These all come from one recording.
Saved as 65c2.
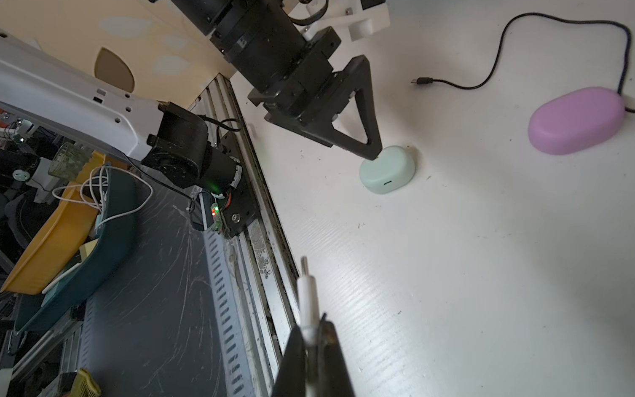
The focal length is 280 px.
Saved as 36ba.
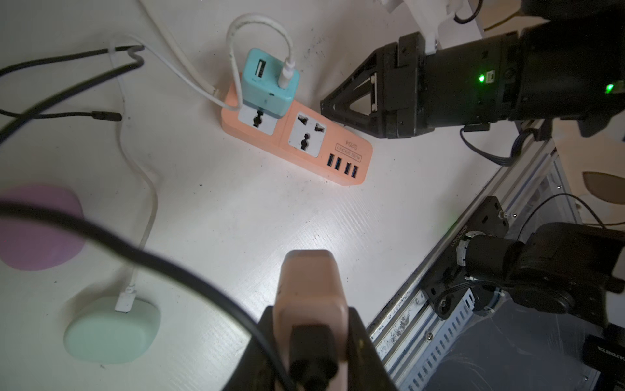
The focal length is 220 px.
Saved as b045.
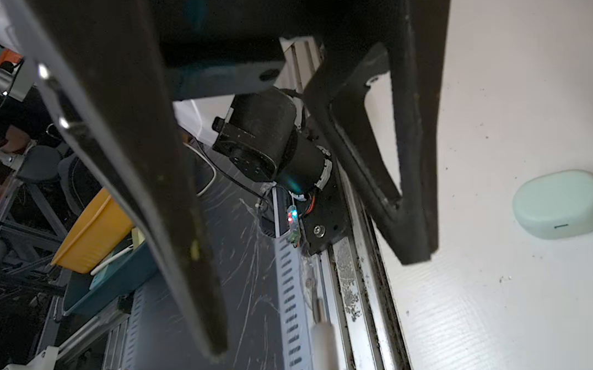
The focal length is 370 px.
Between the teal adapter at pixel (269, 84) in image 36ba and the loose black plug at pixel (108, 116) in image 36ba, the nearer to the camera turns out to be the teal adapter.
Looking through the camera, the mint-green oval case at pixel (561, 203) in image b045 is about 246 mm away.
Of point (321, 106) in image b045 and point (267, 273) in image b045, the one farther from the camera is point (267, 273) in image b045.
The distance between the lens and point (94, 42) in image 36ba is 182 mm.
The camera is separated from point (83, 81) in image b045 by 77 mm.
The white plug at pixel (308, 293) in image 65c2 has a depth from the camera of 96 mm.
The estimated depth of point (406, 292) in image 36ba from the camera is 304 mm.
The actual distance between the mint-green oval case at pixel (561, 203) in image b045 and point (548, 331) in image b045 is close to 82 mm.
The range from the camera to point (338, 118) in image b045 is 139 mm.
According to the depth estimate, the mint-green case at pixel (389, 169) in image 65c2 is 304 mm from the camera.
